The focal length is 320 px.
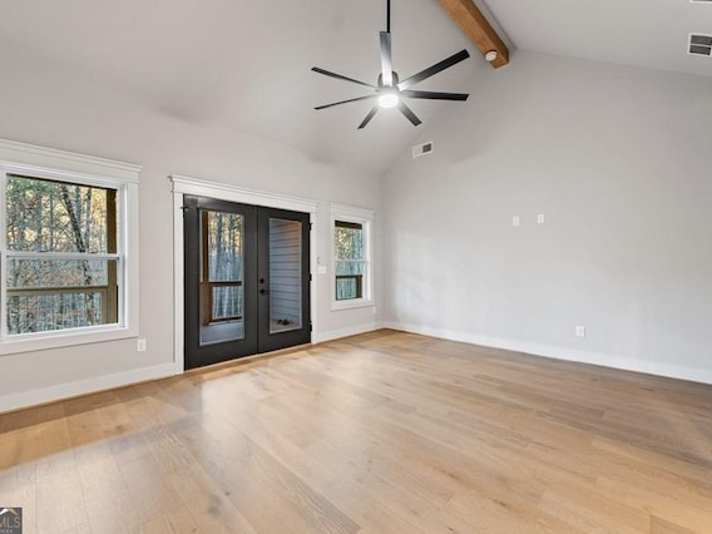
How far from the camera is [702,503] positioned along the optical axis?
1840 millimetres

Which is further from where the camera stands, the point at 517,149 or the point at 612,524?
the point at 517,149

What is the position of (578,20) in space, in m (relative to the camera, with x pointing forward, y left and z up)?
(3.69, -2.45, 2.73)

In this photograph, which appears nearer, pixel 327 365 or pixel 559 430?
pixel 559 430

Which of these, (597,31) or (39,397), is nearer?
(39,397)

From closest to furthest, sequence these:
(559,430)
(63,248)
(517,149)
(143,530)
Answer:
1. (143,530)
2. (559,430)
3. (63,248)
4. (517,149)

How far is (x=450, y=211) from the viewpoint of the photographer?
5751 millimetres

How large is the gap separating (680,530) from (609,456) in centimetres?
64

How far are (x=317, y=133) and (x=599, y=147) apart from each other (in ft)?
12.7

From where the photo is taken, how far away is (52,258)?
3094 mm

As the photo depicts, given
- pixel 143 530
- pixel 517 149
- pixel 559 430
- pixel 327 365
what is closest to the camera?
pixel 143 530

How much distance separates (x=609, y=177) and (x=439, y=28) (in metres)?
2.97

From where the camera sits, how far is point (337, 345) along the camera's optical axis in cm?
534

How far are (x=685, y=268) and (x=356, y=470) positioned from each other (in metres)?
4.35

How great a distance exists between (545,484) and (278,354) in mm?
3598

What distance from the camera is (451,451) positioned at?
2.28 metres

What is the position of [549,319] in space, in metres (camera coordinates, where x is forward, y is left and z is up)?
(4.77, -2.76, -0.74)

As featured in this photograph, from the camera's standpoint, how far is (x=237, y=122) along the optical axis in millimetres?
4320

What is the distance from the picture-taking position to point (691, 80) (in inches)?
150

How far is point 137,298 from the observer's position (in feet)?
11.7

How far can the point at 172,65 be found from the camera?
3.41 meters

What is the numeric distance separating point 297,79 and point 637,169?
436 cm

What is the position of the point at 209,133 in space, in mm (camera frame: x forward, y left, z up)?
(4170, 1919, 1748)
